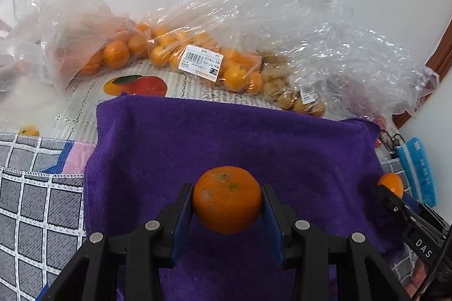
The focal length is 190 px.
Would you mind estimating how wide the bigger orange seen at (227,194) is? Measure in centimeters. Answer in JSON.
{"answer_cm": 3.7}
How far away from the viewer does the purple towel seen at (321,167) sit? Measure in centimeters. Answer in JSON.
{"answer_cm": 21.8}
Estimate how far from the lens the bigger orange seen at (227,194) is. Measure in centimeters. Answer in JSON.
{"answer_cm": 9.6}
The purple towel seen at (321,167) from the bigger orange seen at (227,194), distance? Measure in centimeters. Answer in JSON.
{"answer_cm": 16.9}
